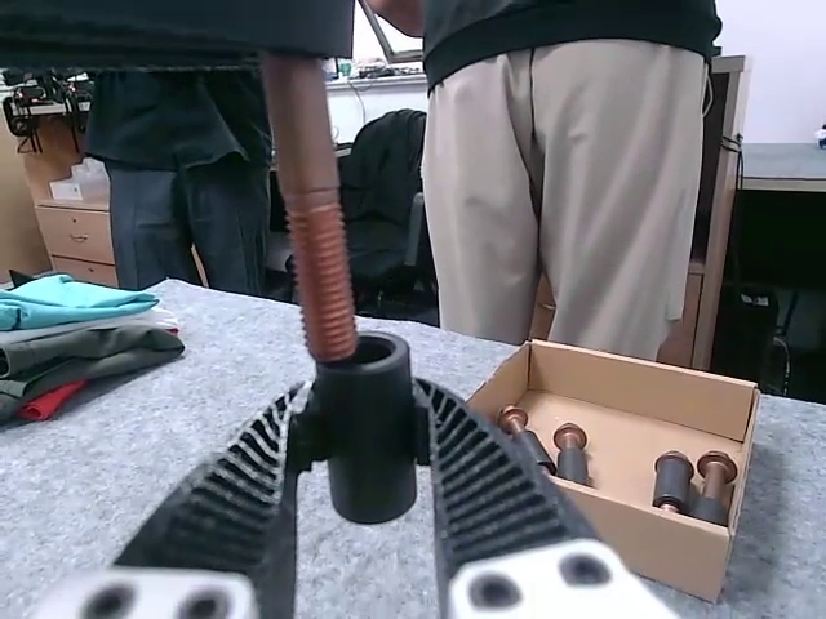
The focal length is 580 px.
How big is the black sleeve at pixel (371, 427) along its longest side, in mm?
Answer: around 42 millimeters
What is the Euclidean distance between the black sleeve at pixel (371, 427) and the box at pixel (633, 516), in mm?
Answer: Approximately 202 millimeters.
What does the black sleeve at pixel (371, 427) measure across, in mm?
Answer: Somewhere near 24 millimeters.
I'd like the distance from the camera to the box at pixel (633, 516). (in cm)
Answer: It's about 27.2 centimeters away.
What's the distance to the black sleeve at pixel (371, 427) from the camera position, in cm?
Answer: 12.1 centimeters, roughly.
